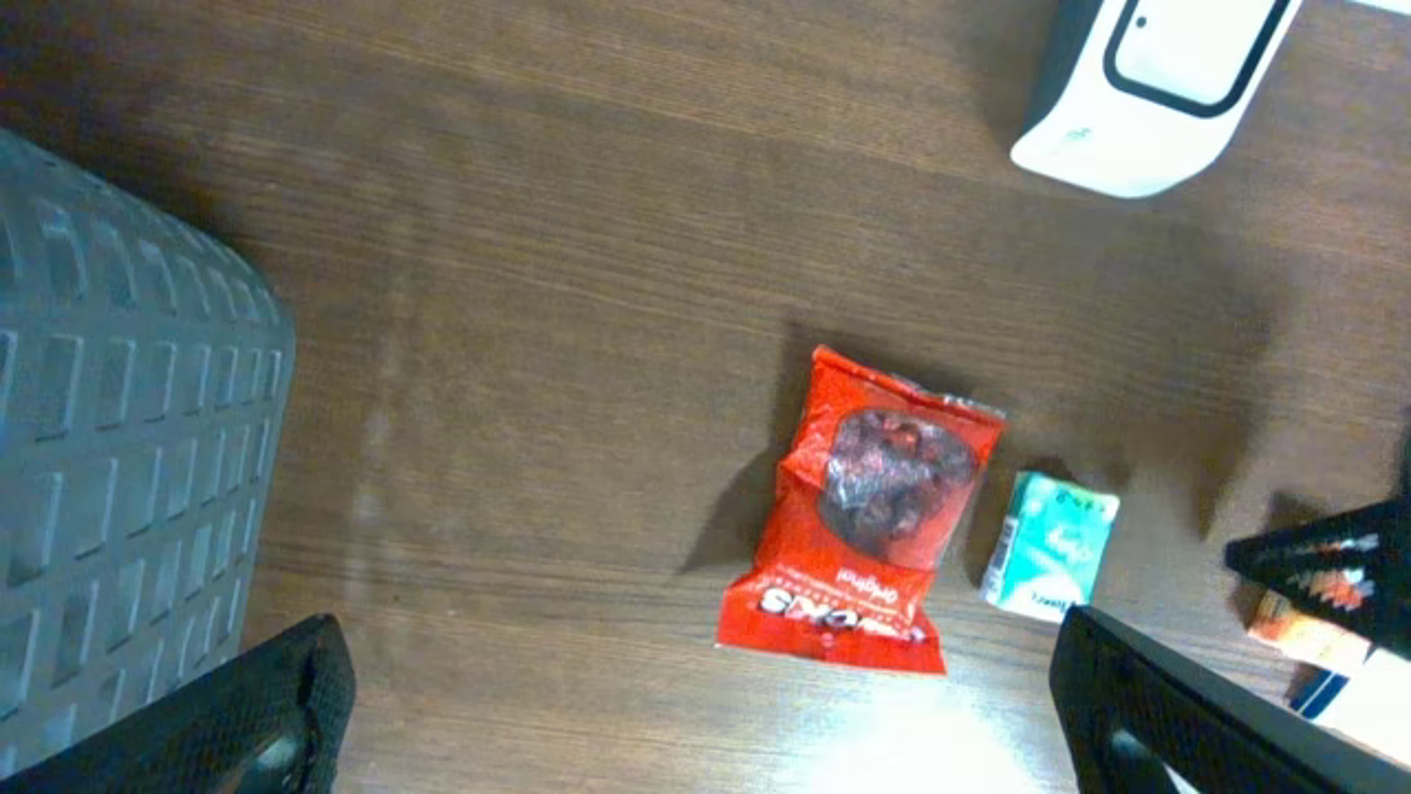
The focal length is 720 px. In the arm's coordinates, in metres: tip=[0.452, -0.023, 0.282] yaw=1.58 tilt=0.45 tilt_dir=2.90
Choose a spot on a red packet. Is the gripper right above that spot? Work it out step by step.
Red packet: at (894, 442)
Going straight down, the gripper lands at: (641, 451)
Offset right in the picture ≈ 0.128 m
Offset up in the picture ≈ 0.009 m
Picture right, in the arm's axes = (cos(yaw), sin(yaw)) = (cos(1.58), sin(1.58)) = (-0.009, 1.000)
Picture up, in the arm's axes = (-sin(yaw), cos(yaw)) = (-1.000, -0.009)
Move = offset right · picture right + offset up · picture up = 0.128 · (-0.009, 1.000) + 0.009 · (-1.000, -0.009) = (-0.010, 0.128) m
Goal = tip + move = (0.452, -0.023) + (-0.010, 0.128) = (0.442, 0.105) m
Length of the move = √((-0.010)² + 0.128²) = 0.128 m
Lined up (within 0.02 m)? 0.128 ≥ 0.02, so no
